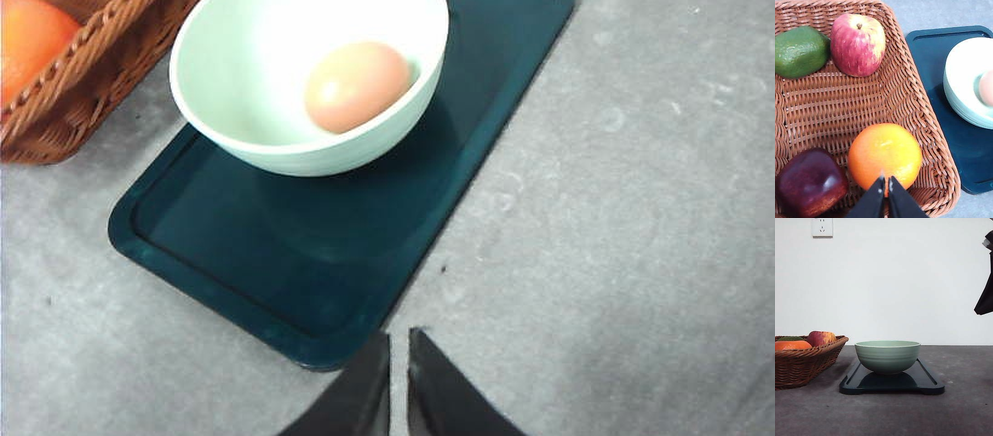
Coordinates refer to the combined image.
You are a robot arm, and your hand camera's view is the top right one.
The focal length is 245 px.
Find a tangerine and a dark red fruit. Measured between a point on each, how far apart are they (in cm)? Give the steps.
Tangerine: pixel (885, 155), depth ≈ 23.8 cm
Dark red fruit: pixel (811, 182), depth ≈ 21.8 cm
Gap across the image ≈ 6.9 cm
Depth gap = 23.8 - 21.8 = 2.0 cm
Distance = sqrt(gap across the image^2 + depth gap^2) = sqrt(6.9^2 + 2.0^2) = 7.2 cm
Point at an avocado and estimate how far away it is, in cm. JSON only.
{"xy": [797, 51], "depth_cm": 29.0}
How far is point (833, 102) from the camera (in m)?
0.32
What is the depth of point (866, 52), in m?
0.30
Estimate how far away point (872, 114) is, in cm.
32.6
